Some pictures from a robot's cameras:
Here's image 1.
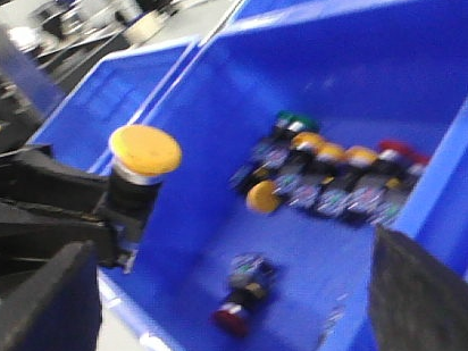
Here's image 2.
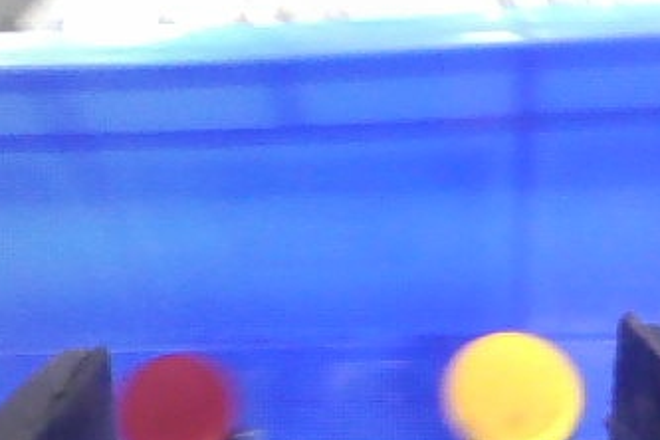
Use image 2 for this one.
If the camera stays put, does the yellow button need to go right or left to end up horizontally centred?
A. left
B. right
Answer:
A
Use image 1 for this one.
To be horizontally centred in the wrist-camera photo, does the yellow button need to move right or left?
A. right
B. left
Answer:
A
